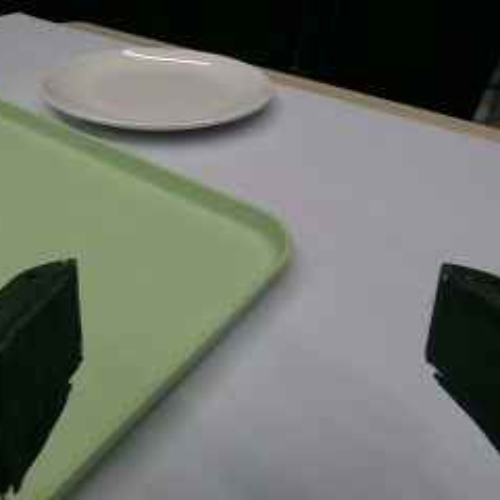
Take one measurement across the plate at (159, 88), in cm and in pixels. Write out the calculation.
Real size ≈ 19.7 cm
Edge pixels: (44, 89), (273, 89)
Size in pixels = 273 − 44 = 229 px
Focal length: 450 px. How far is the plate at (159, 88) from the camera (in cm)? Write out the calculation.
Distance from the camera = focal length × real size / size in pixels = 450 × 19.7 / 229 = 38.7 cm
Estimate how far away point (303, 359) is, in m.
0.196
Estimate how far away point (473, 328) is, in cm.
8.5
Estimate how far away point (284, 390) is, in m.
0.184
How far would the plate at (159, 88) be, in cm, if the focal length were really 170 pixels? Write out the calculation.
Distance from the camera = focal length × real size / size in pixels = 170 × 19.7 / 229 = 14.6 cm
